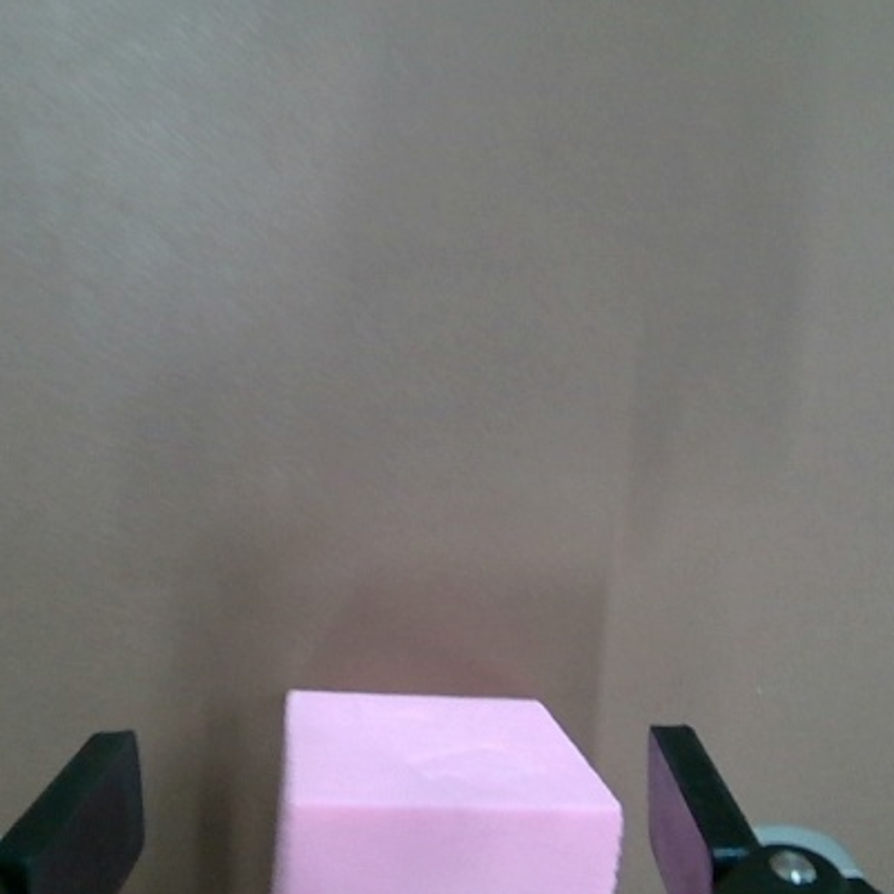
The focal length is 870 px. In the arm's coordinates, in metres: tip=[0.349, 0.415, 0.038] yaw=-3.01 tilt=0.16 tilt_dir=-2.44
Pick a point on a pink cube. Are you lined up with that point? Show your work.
Pink cube: at (449, 828)
Going straight down, the gripper lands at: (394, 743)
Gap right in the image ~ 0.009 m
Gap up in the image ~ -0.009 m
Image right, in the arm's axes = (cos(yaw), sin(yaw)) = (cos(-3.01), sin(-3.01)) = (-0.991, -0.131)
Image up, in the arm's axes = (-sin(yaw), cos(yaw)) = (0.131, -0.991)
Move = gap right * image right + gap up * image up = 0.009 * (-0.991, -0.131) + (-0.009) * (0.131, -0.991) = (-0.010, 0.008) m
New position = tip + move = (0.349, 0.415) + (-0.010, 0.008) = (0.339, 0.423) m
Length of the move = sqrt((-0.010)**2 + 0.008**2) = 0.013 m
Lined up (within 0.02 m)? 0.013 < 0.02, so yes
